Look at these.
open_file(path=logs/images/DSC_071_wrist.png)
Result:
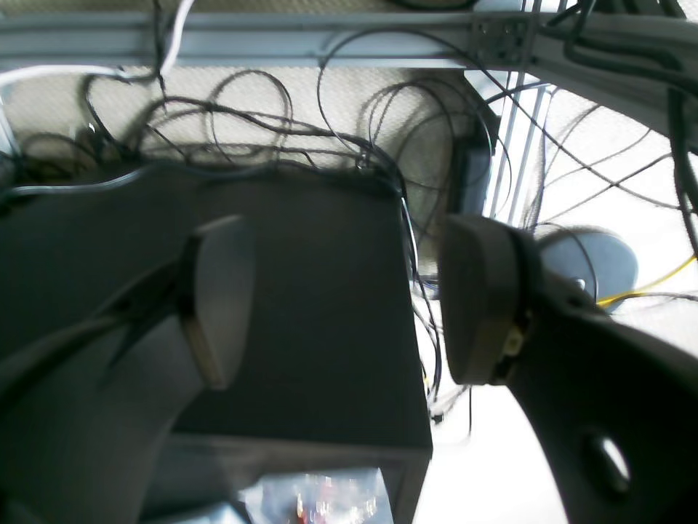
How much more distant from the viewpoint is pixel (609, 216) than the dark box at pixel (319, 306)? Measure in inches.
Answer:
12.1 inches
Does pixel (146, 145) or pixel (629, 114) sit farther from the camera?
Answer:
pixel (146, 145)
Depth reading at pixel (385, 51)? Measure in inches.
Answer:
20.0 inches
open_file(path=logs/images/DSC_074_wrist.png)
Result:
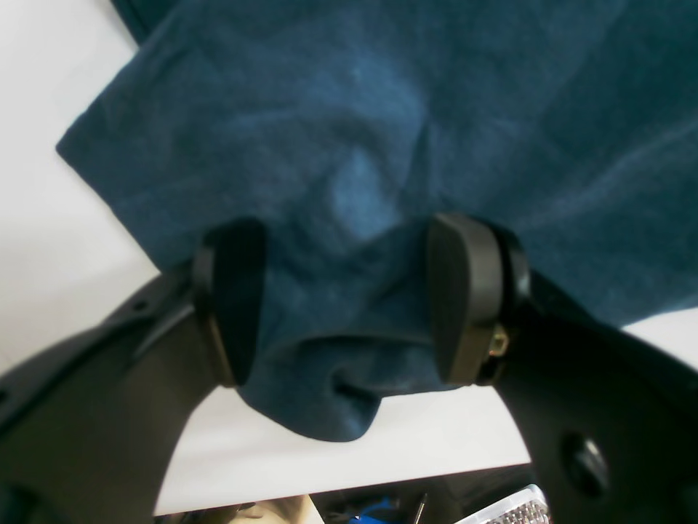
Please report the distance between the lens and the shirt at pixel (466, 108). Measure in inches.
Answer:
4.4 inches
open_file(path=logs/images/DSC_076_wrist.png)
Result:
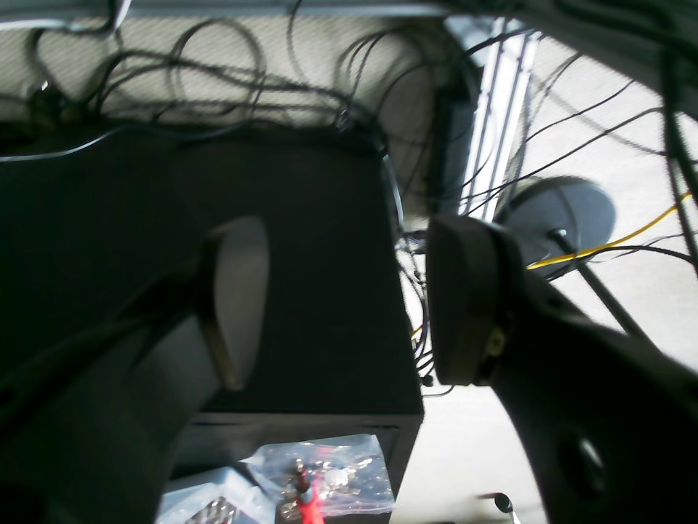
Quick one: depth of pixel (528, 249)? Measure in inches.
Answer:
29.8 inches
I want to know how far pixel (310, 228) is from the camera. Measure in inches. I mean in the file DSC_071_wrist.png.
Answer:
18.5 inches
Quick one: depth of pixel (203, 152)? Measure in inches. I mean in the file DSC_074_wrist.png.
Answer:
4.8 inches
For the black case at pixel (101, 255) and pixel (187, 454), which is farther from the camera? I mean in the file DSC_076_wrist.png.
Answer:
the black case at pixel (101, 255)
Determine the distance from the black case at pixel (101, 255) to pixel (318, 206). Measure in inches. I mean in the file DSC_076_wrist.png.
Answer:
8.4 inches
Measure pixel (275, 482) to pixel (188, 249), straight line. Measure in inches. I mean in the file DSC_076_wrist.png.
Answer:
8.5 inches
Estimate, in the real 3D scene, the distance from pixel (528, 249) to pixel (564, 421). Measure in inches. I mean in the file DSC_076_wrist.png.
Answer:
29.7 inches
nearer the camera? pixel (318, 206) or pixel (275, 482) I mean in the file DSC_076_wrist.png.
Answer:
pixel (275, 482)
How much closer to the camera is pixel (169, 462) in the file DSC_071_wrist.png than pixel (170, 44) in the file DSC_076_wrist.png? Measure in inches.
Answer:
11.5 inches
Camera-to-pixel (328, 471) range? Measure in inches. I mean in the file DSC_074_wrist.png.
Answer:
7.0 inches
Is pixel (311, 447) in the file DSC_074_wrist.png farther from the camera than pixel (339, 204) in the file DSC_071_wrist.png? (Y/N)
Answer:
N
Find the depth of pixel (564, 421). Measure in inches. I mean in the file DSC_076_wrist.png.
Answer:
2.8 inches
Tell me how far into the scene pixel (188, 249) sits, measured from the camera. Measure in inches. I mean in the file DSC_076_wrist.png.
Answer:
14.6 inches
